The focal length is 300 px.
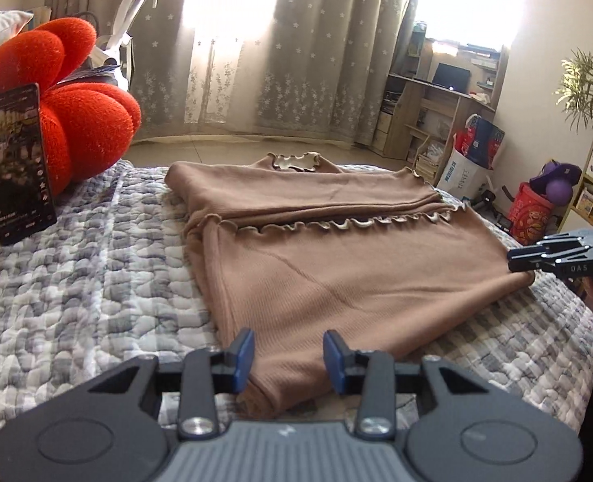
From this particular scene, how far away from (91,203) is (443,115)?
2.422 metres

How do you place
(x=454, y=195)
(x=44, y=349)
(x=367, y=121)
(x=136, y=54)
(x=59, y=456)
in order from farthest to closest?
(x=367, y=121), (x=454, y=195), (x=136, y=54), (x=44, y=349), (x=59, y=456)

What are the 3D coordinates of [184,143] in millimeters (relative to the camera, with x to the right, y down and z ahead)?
(-723, -651, 1838)

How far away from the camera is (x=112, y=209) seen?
27.5 centimetres

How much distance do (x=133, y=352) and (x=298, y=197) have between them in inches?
9.34

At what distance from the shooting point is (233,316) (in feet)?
0.580

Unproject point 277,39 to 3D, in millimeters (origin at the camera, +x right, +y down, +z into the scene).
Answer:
(-113, -1347, 1701)

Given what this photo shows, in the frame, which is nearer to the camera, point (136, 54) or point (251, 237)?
point (251, 237)

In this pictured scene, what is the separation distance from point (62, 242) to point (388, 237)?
32.5 cm

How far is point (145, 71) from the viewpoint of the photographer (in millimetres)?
1477

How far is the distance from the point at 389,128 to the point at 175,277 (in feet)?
7.907

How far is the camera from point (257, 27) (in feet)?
5.282

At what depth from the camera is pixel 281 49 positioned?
69.11 inches

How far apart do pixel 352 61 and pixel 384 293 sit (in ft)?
7.554

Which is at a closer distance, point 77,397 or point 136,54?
point 77,397

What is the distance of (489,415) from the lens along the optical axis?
0.053 m

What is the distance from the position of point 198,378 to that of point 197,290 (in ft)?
0.460

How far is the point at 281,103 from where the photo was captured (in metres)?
1.997

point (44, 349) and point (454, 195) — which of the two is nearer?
point (44, 349)

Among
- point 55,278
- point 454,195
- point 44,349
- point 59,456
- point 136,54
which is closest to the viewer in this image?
point 59,456

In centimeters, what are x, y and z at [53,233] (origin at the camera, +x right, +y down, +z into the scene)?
(-24.6, -1.4, 23.8)

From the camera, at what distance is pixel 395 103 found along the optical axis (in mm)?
2186

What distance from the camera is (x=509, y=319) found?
0.235 metres
